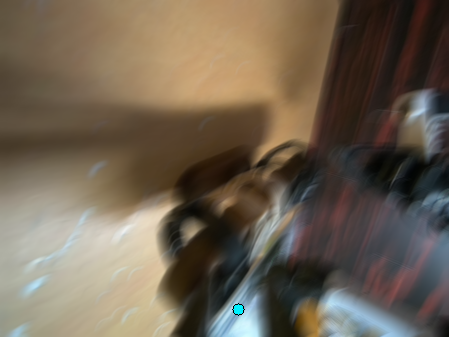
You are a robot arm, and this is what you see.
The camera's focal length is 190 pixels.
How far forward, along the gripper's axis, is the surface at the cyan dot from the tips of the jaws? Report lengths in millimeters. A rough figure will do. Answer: 182 mm.
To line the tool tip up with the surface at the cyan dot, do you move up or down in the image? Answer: Down.
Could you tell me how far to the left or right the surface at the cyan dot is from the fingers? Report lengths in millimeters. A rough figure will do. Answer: Right 9 mm.
